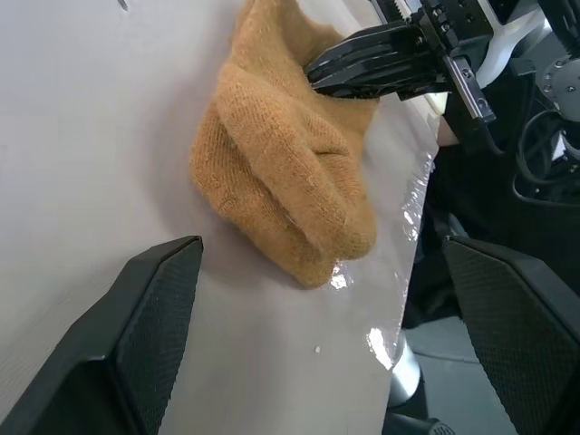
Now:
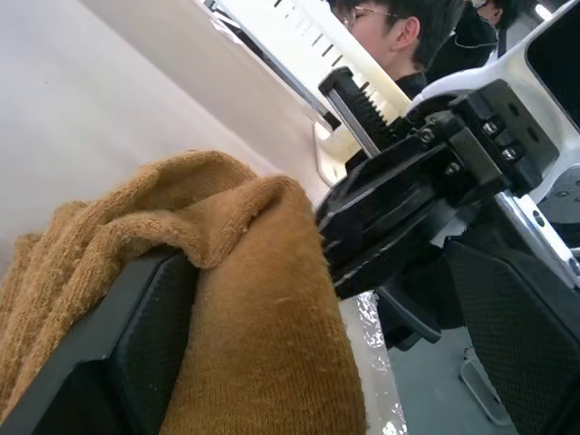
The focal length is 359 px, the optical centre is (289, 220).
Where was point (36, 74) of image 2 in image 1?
out of view
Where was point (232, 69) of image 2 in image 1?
out of view
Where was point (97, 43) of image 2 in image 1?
out of view
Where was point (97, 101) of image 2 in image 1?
out of view
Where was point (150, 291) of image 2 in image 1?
on the gripper
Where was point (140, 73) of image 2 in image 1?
out of view
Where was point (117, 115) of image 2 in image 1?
out of view
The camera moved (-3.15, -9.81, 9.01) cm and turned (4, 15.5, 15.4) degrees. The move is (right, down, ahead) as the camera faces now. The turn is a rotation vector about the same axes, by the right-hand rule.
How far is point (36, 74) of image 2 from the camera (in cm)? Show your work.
In image 1: out of view, so can't triangulate
Depth ≈ 14.2 cm
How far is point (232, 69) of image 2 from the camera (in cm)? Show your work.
In image 1: out of view, so can't triangulate
Depth ≈ 36.0 cm
